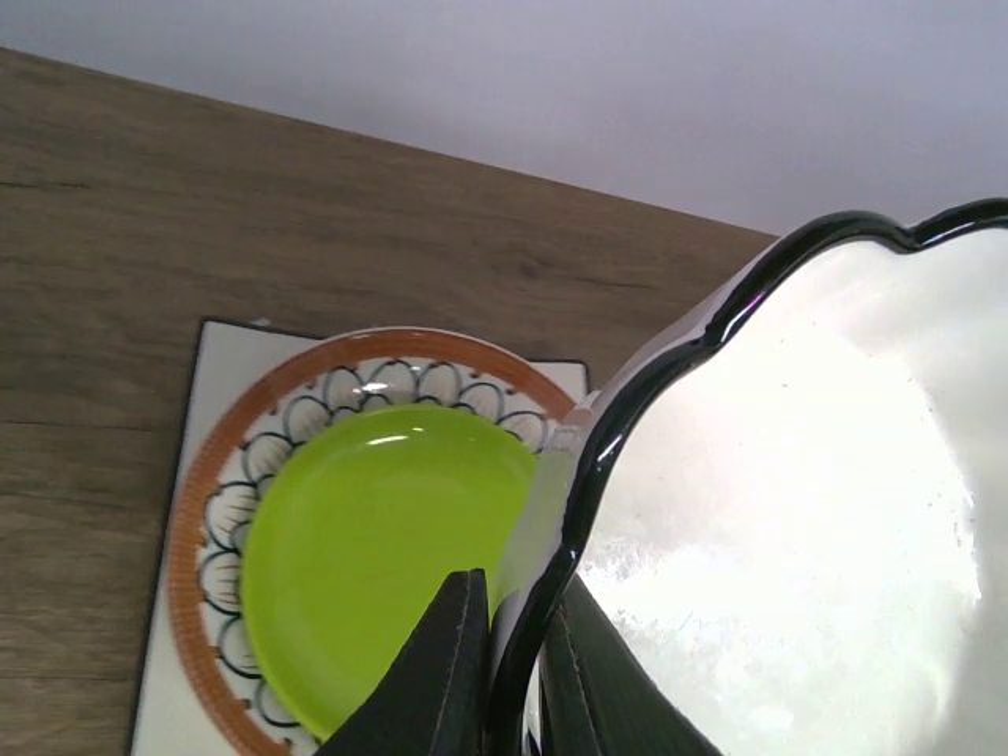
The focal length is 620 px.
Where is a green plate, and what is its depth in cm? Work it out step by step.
Location: (400, 496)
Edges: (253, 648), (493, 427)
Size in pixels = √((493 - 253)² + (648 - 427)²) = 326 px
Actual size ≈ 14.0 cm
Depth = focal length · actual size / size in pixels = 620 · 14.0 / 326 = 26.6 cm
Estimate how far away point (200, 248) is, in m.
0.349
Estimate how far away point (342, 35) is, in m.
0.365
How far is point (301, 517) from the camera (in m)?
0.263
